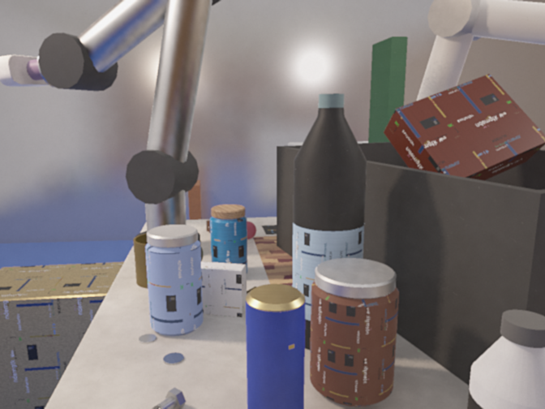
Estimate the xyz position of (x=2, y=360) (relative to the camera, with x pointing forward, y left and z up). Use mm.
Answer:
(1563, 975, -565)

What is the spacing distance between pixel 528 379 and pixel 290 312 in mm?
171

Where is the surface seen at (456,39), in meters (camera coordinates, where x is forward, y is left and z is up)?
(1.039, -0.426, 0.383)

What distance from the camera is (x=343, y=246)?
1.701ft

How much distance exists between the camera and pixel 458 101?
0.735 metres

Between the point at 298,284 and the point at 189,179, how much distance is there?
17.51 inches

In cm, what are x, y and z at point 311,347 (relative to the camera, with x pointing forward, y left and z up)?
(46.7, -4.1, -15.1)

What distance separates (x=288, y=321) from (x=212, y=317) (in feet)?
0.960

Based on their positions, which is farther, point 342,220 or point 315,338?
point 342,220

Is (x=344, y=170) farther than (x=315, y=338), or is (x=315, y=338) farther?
(x=344, y=170)

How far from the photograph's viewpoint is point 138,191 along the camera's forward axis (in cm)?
86.7

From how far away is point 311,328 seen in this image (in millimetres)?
463

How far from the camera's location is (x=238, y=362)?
524mm

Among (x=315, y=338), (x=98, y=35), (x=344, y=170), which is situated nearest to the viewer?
(x=315, y=338)

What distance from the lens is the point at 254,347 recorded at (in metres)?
0.381

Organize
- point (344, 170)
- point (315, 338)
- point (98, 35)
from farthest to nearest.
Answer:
point (98, 35) → point (344, 170) → point (315, 338)

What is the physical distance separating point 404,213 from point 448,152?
185mm

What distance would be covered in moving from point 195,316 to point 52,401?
195mm

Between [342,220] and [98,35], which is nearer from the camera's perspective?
[342,220]

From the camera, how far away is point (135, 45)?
87.4 cm

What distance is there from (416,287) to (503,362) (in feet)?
0.812

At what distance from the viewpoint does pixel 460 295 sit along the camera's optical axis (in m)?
0.485

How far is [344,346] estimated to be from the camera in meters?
0.430
